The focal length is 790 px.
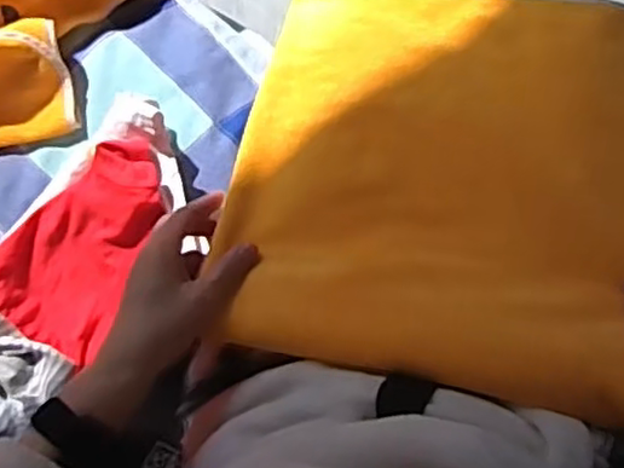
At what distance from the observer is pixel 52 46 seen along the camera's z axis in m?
0.712

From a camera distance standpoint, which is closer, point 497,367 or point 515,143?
point 497,367

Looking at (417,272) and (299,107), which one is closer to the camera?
(417,272)

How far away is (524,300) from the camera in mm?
549

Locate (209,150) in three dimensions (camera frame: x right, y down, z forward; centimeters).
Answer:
(-9.2, -7.5, 72.3)

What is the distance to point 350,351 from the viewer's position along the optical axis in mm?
558

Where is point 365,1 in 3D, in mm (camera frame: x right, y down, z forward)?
(46, -196, 674)

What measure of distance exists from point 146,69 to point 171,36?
0.140ft

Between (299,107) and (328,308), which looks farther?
(299,107)

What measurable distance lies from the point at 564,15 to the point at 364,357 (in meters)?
0.318

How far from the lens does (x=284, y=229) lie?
1.988ft

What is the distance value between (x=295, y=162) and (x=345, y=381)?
18.2 cm

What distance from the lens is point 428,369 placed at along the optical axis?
54.2 cm

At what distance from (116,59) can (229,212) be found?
0.224m

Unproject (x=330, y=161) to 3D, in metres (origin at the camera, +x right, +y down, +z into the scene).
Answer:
(0.015, -0.057, 0.622)

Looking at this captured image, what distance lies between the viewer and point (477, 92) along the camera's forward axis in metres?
0.617

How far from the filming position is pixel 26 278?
2.270 feet

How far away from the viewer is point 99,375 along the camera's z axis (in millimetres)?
528

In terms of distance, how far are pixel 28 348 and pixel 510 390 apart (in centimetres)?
38.7

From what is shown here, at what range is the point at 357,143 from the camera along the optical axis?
625mm

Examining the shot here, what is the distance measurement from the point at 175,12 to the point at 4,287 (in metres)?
0.303
